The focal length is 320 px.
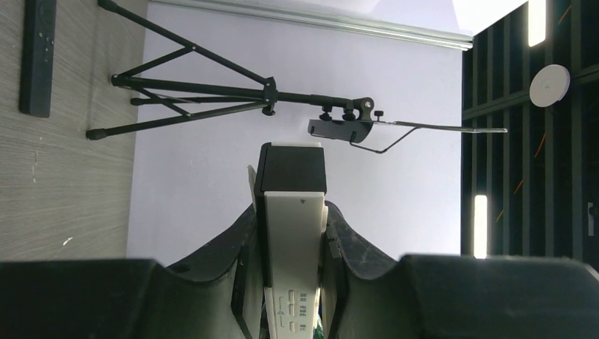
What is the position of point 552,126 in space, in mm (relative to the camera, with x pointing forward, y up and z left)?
(1952, 262, -1548)

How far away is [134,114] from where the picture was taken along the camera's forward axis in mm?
739

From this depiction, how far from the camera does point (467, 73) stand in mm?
2598

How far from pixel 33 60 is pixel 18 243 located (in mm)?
206

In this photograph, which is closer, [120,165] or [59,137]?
[59,137]

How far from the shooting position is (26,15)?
0.344 m

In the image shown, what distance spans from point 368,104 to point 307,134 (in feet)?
0.823

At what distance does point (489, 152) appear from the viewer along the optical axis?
2.340 m

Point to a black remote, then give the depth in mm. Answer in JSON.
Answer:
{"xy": [38, 51], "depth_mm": 352}

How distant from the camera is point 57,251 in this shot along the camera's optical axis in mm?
438

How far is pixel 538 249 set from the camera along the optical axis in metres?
2.039

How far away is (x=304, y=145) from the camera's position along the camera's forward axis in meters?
0.120

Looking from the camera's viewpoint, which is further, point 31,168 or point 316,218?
point 31,168

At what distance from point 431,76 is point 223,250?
3.456 feet

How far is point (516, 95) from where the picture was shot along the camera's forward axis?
2.201 meters

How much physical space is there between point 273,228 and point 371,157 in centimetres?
85.0

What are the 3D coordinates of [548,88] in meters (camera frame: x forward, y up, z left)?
(1.904, 0.485, -1.489)

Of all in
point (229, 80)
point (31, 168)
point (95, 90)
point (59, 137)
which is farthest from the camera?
point (229, 80)
